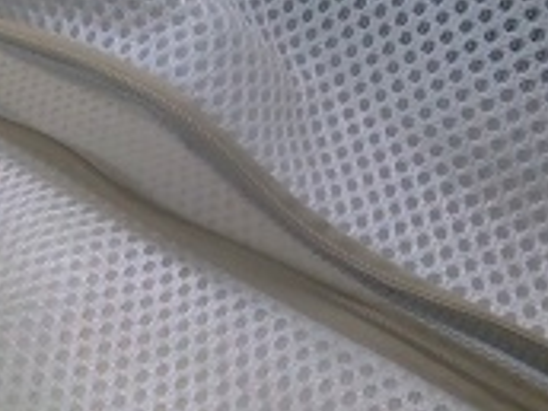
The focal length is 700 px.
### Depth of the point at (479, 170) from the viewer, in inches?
About 6.1 in

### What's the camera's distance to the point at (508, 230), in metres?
About 0.149 m

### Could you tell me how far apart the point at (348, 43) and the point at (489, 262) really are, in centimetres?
About 5.9 cm

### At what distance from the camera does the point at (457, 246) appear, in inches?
About 6.0 in

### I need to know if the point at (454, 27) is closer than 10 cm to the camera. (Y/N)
N

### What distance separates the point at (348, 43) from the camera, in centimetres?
About 16.3 cm

